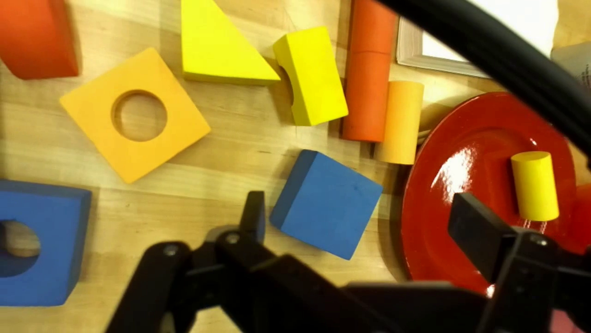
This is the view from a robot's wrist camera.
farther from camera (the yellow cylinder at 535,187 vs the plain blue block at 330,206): The yellow cylinder
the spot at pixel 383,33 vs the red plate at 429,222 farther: The red plate at 429,222
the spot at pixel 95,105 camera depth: 24.0 cm
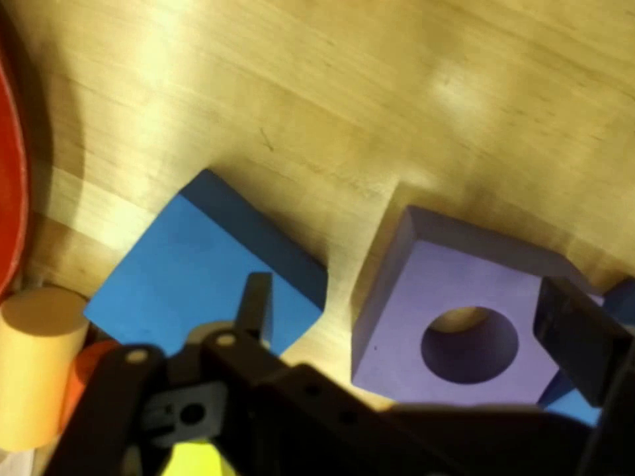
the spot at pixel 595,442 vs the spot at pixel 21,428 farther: The spot at pixel 21,428
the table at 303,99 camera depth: 20.7 cm
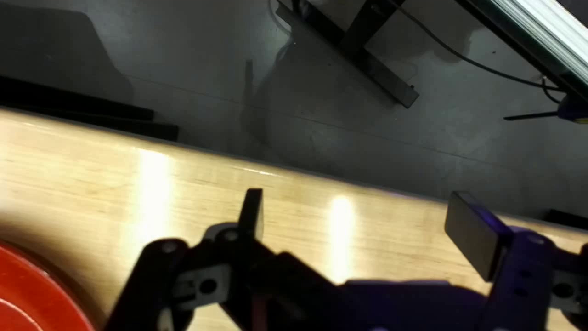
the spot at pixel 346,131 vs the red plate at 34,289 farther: The spot at pixel 346,131
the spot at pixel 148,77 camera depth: 123.4 cm
